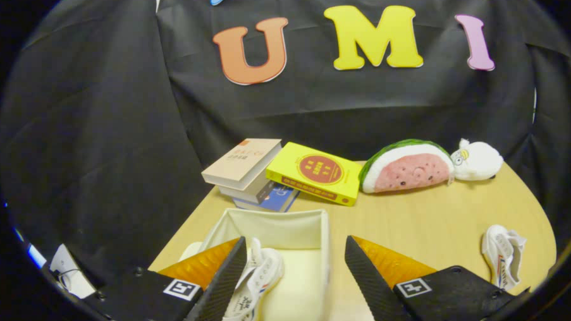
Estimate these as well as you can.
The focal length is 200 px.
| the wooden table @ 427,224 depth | 395 millimeters |
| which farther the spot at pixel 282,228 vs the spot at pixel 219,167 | the spot at pixel 219,167 |
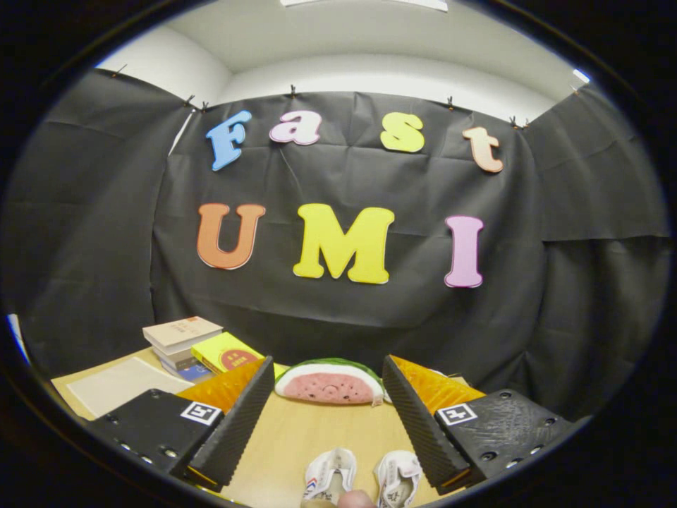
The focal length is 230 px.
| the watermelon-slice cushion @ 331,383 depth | 490 millimeters |
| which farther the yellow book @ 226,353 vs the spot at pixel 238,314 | the spot at pixel 238,314 |
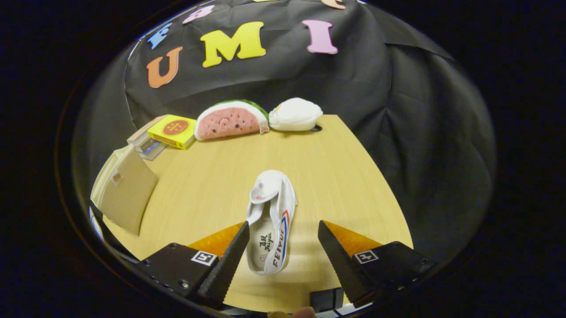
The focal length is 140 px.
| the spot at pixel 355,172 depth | 320 millimeters |
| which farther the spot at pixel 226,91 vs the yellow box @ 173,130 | the spot at pixel 226,91 |
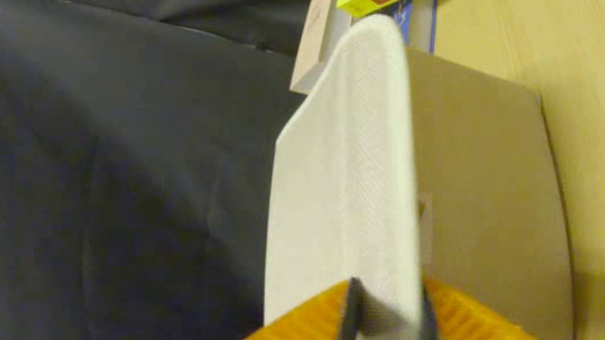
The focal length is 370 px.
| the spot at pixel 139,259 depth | 898 millimeters |
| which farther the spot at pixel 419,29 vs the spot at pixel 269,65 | the spot at pixel 269,65 |
